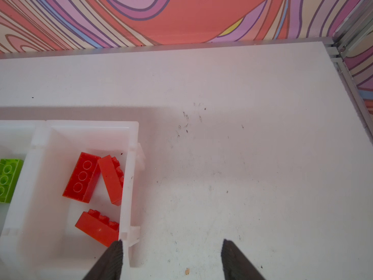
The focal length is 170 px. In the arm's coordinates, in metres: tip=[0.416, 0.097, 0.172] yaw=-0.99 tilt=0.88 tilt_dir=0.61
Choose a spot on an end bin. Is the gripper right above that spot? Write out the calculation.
End bin: at (90, 124)
Where the gripper would land: (173, 239)
Offset right in the image ~ -0.100 m
Offset up in the image ~ 0.126 m
Image right, in the arm's axes = (cos(yaw), sin(yaw)) = (cos(-0.99), sin(-0.99)) = (0.549, -0.836)
Image up, in the arm's axes = (-sin(yaw), cos(yaw)) = (0.836, 0.549)
Move = offset right * image right + offset up * image up = -0.100 * (0.549, -0.836) + 0.126 * (0.836, 0.549) = (0.050, 0.153) m
New position = tip + move = (0.416, 0.097) + (0.050, 0.153) = (0.466, 0.250) m
Distance to move = sqrt(0.050**2 + 0.153**2) = 0.161 m
Lined up (within 0.02 m)? 0.161 >= 0.02, so no
